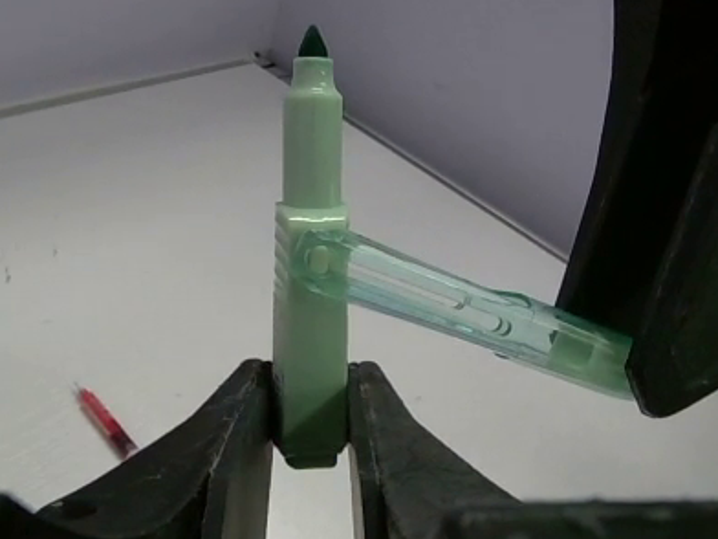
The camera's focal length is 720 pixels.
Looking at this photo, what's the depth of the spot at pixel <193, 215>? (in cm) 61.9 centimeters
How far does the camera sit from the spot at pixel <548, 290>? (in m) 0.692 meters
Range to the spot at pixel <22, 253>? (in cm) 52.2 centimeters
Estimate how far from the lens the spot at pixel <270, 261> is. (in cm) 60.3 centimeters
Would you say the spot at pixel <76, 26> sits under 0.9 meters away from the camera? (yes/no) yes
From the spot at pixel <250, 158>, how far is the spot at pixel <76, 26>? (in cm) 21.3 centimeters
